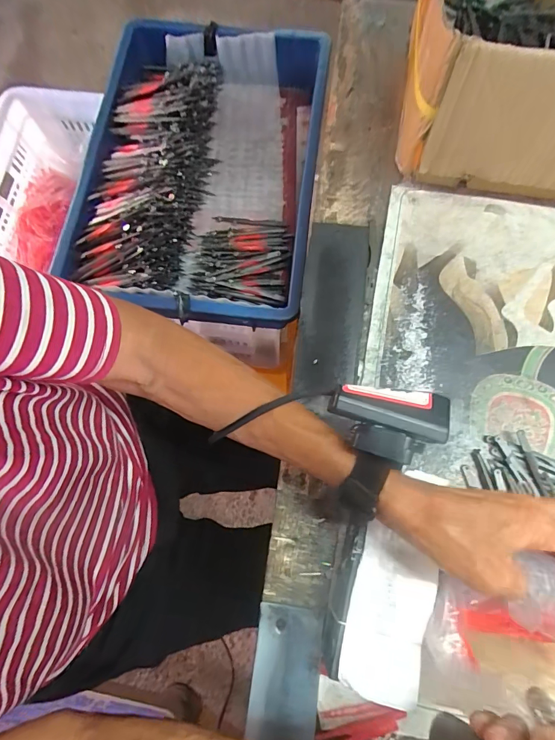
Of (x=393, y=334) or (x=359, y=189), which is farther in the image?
(x=359, y=189)

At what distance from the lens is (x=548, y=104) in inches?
12.80

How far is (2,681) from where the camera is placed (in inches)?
9.76

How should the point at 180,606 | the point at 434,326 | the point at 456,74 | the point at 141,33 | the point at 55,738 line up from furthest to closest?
the point at 141,33, the point at 180,606, the point at 434,326, the point at 456,74, the point at 55,738

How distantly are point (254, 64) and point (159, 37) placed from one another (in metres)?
0.129

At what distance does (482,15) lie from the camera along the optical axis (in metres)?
0.389

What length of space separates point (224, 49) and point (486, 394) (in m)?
0.556

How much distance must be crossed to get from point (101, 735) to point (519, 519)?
0.286 meters

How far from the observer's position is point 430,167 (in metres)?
0.391

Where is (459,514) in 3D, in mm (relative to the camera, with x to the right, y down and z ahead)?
(102, 81, 224)

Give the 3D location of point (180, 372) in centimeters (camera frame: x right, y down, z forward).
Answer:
(-6.4, 0.1, 26.4)

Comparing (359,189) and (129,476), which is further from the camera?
(359,189)

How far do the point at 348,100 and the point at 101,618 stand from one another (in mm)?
591

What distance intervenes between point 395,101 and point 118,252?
0.342 meters

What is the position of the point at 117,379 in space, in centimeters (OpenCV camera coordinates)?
(-11.1, 0.7, 27.5)

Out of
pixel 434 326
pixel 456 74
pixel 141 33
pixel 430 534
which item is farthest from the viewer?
pixel 141 33

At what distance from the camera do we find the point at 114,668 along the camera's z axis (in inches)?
16.44

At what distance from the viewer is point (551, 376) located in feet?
1.231

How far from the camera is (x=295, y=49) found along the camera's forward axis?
524 mm

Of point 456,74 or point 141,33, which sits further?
point 141,33

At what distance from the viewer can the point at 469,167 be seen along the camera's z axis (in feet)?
1.261

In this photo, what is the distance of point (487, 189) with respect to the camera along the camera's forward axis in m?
0.414

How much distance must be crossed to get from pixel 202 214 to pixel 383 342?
0.315 m
